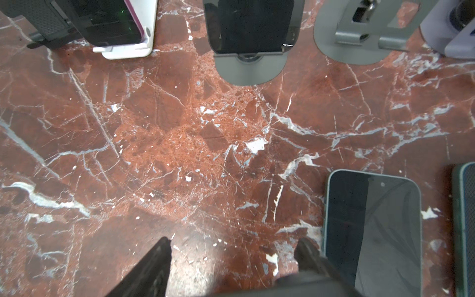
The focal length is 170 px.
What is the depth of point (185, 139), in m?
0.183
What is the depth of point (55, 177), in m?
0.195
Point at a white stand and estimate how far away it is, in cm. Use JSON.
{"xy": [126, 50], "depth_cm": 20.0}
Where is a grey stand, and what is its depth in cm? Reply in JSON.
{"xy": [243, 71], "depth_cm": 18.8}
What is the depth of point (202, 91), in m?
0.191
